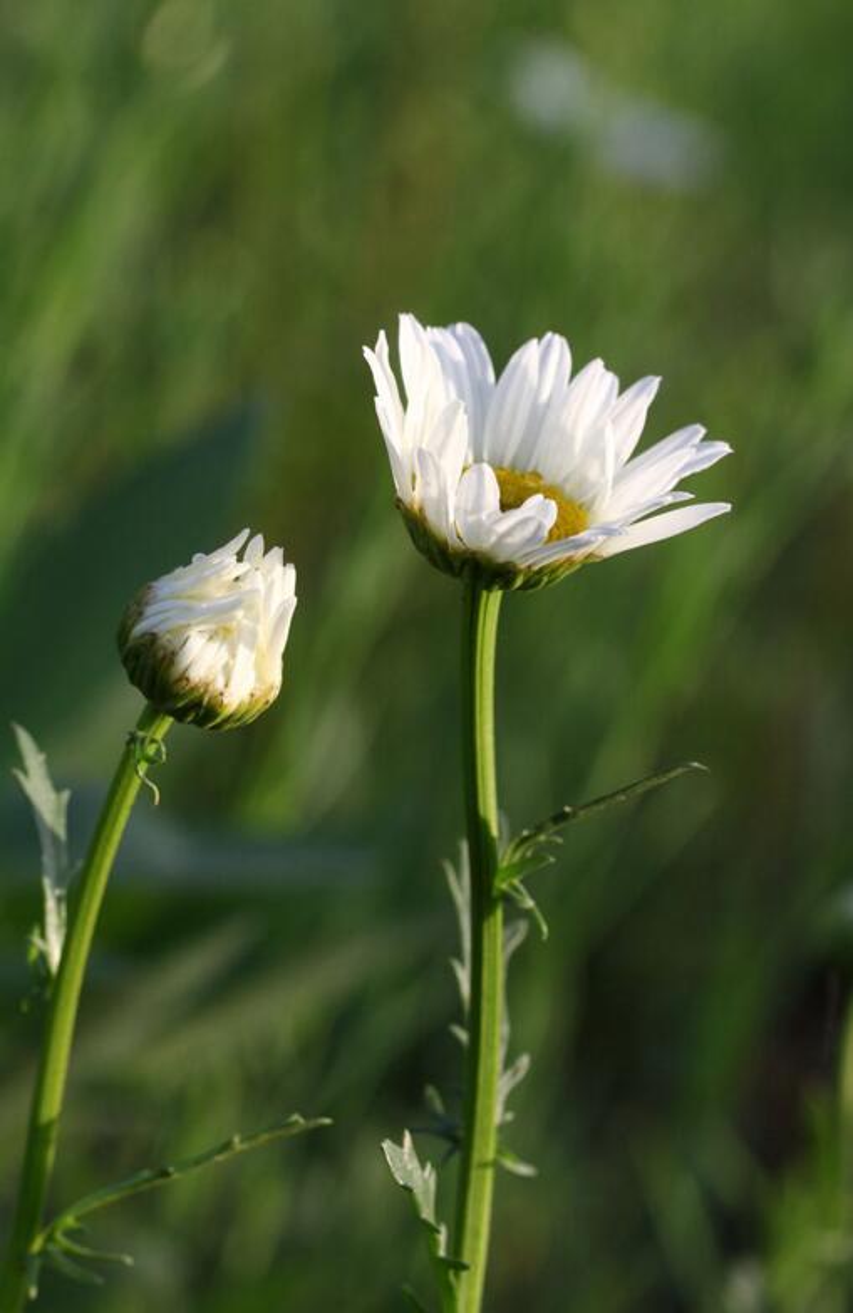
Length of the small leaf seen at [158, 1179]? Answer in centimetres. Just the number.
3
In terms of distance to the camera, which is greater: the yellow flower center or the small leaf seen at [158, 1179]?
yellow flower center
